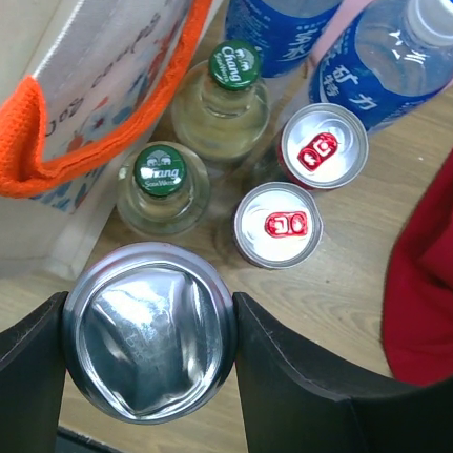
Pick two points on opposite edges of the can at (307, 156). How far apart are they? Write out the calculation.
True span ≈ 5.0 cm
Edges: (306, 188), (309, 105)
Span in the image = √((309 - 306)² + (188 - 105)²) = 83 px
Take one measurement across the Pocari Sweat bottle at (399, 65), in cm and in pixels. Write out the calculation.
True span ≈ 5.8 cm
Edges: (349, 25), (434, 94)
Span in the image = √((434 - 349)² + (94 - 25)²) = 109 px
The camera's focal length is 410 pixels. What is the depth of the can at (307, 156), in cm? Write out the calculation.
Distance = focal length · true span / span in the image = 410 · 5.0 / 83 = 24.7 cm
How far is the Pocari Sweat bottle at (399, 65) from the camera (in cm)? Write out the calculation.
Distance = focal length · true span / span in the image = 410 · 5.8 / 109 = 21.8 cm
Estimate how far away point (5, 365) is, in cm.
8.5
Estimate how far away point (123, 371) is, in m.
0.122
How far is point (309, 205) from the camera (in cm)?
24.3
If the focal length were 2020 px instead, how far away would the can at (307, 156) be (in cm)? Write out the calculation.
Distance = focal length · true span / span in the image = 2020 · 5.0 / 83 = 121.7 cm
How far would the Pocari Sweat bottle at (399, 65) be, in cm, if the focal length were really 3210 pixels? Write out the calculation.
Distance = focal length · true span / span in the image = 3210 · 5.8 / 109 = 170.8 cm
